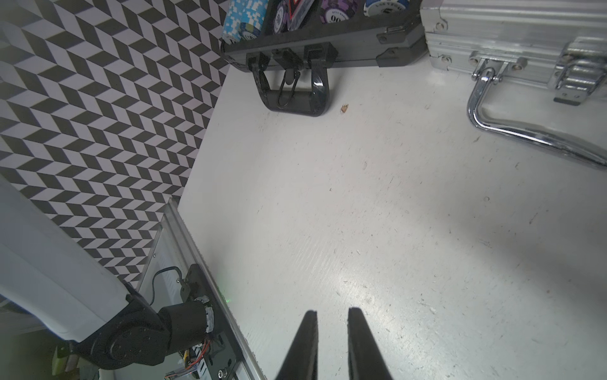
The camera is separated from the chip-filled case near column 538, row 42 by 127 millimeters.
The depth at the chrome handle near column 561, row 143 is 139 millimeters.
Compared with the jaws, the chip-filled case near column 538, row 42 is off to the right.
The lateral move that lines the hand up with the chrome handle near column 561, row 143 is 160 millimeters to the right.
